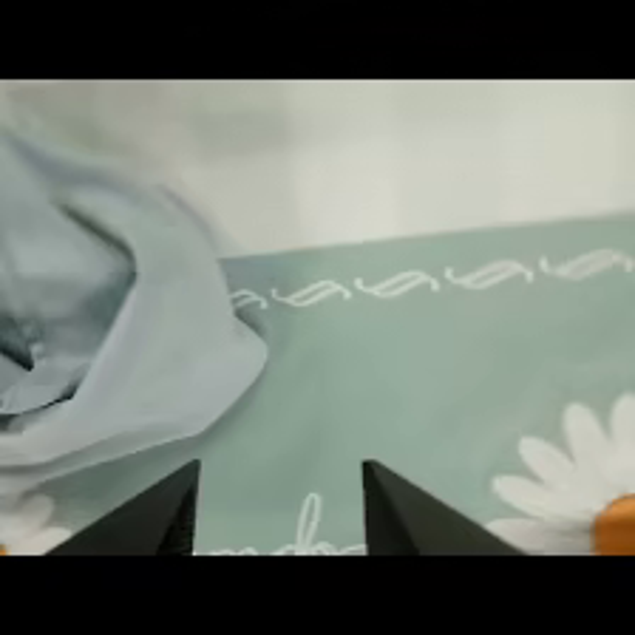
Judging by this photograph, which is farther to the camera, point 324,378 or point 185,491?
point 324,378

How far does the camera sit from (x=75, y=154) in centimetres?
28.5

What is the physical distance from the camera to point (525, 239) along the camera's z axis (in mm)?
257

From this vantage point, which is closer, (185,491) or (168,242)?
(185,491)

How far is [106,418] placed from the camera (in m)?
0.315

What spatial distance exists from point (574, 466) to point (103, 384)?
0.699 feet

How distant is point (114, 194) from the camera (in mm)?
286

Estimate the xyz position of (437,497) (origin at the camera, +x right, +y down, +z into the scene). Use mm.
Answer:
(72, 64, 288)

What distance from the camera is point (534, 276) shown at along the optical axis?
0.260 meters

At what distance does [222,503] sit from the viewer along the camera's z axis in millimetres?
312

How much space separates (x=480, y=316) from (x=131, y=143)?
165 mm

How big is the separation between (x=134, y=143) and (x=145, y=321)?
7.8 centimetres

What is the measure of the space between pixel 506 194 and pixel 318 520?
0.537 ft

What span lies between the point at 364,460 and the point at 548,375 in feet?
0.281

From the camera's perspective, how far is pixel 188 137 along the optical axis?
27.4 cm

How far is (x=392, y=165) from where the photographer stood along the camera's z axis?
10.26 inches

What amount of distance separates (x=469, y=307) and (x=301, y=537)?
0.131 metres

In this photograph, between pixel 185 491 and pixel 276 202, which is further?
pixel 276 202

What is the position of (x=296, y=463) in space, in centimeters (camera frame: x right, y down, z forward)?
(0.9, 5.1, 29.9)

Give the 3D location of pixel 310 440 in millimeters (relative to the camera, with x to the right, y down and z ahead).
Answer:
(16, 40, 295)

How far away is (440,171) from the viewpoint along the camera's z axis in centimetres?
25.8
